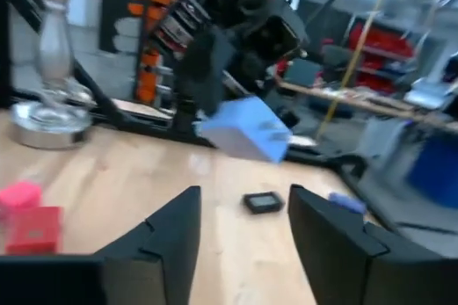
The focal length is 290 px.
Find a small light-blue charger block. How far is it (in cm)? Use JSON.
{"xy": [245, 130], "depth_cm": 20.4}
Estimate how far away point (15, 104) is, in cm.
53.8
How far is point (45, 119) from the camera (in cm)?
45.4
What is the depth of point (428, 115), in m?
2.21
